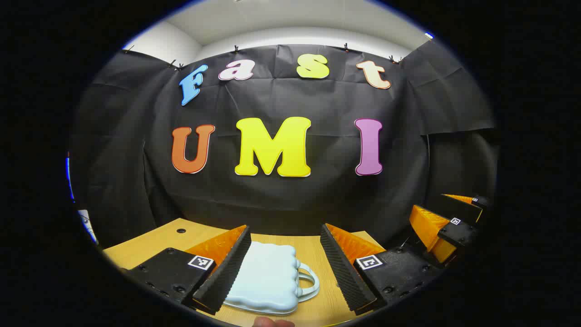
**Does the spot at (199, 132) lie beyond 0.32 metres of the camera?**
Yes.

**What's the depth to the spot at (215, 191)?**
Around 63.7 centimetres.

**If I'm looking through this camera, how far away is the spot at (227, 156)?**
Around 63.9 centimetres.

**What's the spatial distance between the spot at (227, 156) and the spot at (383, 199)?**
Around 81.8 centimetres.

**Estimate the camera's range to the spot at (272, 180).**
Around 63.1 centimetres.

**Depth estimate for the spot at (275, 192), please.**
Around 63.0 centimetres.

